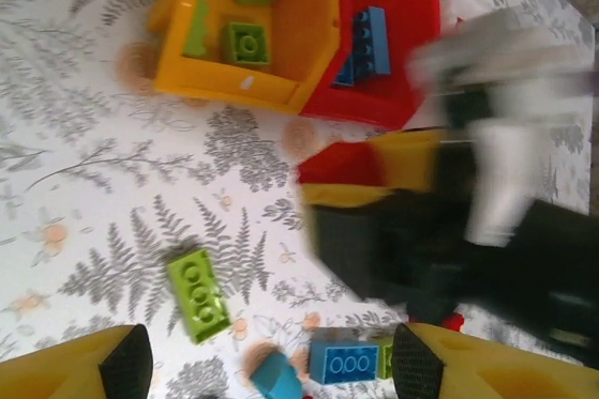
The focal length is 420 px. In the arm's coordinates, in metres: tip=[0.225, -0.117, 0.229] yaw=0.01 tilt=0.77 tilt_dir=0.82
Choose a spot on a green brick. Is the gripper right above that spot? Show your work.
Green brick: at (198, 295)
Spot straight below the gripper: (87, 268)
Offset right in the image ≈ 0.076 m
Offset up in the image ≈ -0.025 m
Image right, in the arm's axes = (cos(yaw), sin(yaw)) = (cos(0.01), sin(0.01)) = (1.000, 0.010)
Image up, in the arm's axes = (-sin(yaw), cos(yaw)) = (-0.010, 1.000)
Move = offset right × image right + offset up × image up = 0.076 × (1.000, 0.010) + (-0.025) × (-0.010, 1.000) = (0.076, -0.024) m
Target = tip + move = (0.225, -0.117) + (0.076, -0.024) = (0.301, -0.141) m
Length of the move = √(0.076² + (-0.024)²) = 0.080 m
Lined up (within 0.02 m)? 0.080 ≥ 0.02, so no
